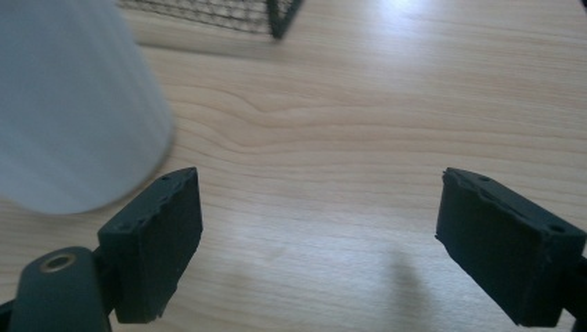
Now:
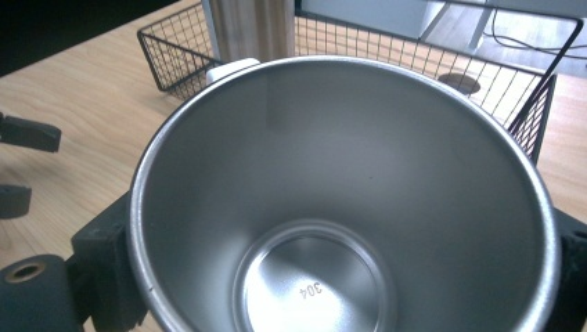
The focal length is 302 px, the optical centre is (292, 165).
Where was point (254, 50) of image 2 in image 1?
out of view
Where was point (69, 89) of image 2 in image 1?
out of view
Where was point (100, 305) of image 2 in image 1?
on the gripper
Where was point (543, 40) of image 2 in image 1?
out of view
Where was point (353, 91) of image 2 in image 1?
out of view
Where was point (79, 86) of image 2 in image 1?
out of view
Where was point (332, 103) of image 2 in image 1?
out of view
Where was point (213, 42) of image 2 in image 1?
out of view
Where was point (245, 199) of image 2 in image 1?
out of view
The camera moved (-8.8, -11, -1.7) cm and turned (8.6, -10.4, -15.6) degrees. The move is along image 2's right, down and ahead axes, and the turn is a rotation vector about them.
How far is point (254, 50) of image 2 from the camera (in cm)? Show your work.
Same point in image 1: out of view, so can't triangulate
Depth by eye ≈ 28.7 cm
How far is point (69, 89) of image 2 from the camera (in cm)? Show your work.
Same point in image 1: out of view, so can't triangulate
Depth by eye ≈ 40.2 cm
